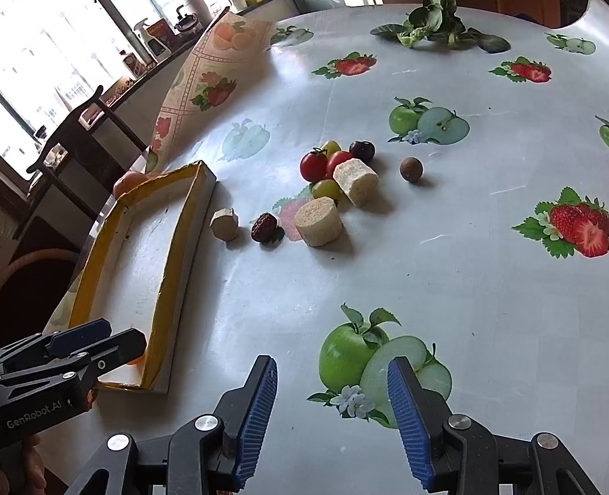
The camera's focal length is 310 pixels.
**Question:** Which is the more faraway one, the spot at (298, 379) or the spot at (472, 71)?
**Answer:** the spot at (472, 71)

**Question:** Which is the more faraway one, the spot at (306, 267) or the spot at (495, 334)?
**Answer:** the spot at (306, 267)

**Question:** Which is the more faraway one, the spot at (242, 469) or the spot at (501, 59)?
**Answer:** the spot at (501, 59)

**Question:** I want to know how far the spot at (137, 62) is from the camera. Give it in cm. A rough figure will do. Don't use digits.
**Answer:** one hundred nine centimetres

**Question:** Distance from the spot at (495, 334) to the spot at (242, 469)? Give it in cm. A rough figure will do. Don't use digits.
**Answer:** seventeen centimetres

